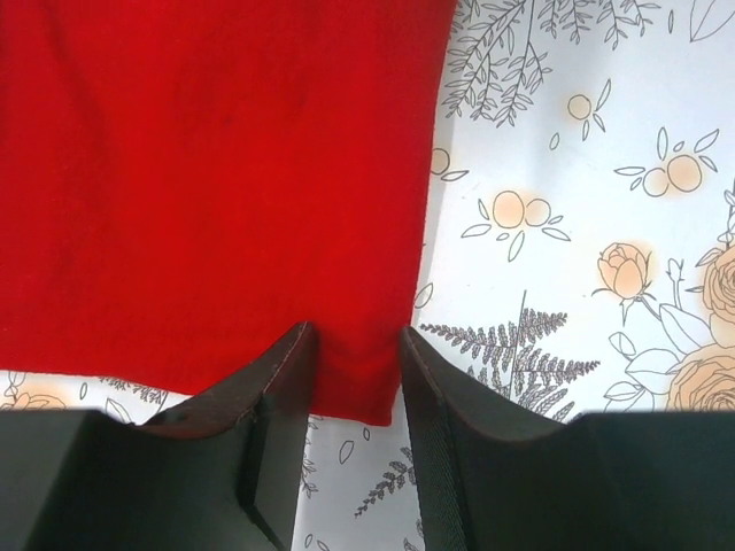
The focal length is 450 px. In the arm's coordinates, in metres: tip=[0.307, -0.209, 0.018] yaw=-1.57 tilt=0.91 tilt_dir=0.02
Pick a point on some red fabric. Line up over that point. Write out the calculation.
Red fabric: pixel (215, 160)
Spot straight below the gripper: (354, 333)
Gap right in the picture: about -0.047 m
Gap up in the picture: about 0.058 m
Picture right, in the arm's axes = (cos(yaw), sin(yaw)) = (cos(-1.57), sin(-1.57)) = (0.001, -1.000)
Picture up, in the arm's axes = (-sin(yaw), cos(yaw)) = (1.000, 0.001)
Move = gap right * picture right + gap up * picture up = -0.047 * (0.001, -1.000) + 0.058 * (1.000, 0.001) = (0.058, 0.047) m
Target = tip + move = (0.307, -0.209) + (0.058, 0.047) = (0.365, -0.162) m
Distance to move = sqrt(0.058^2 + 0.047^2) = 0.075 m
Lined up before moving (within 0.02 m)? 0.075 >= 0.02, so no
